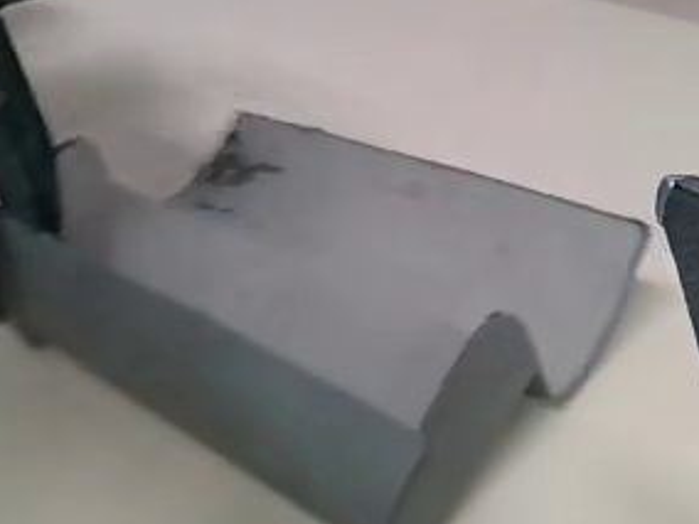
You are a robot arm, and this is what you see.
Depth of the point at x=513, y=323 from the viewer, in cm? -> 21.7 centimeters
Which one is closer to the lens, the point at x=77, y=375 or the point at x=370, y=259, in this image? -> the point at x=77, y=375
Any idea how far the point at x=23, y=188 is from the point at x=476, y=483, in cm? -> 14.2 centimeters
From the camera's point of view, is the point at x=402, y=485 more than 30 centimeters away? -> no
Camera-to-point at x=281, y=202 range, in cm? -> 31.3 centimeters
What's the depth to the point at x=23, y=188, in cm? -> 26.3 centimeters
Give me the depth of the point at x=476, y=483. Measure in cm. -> 22.1 centimeters
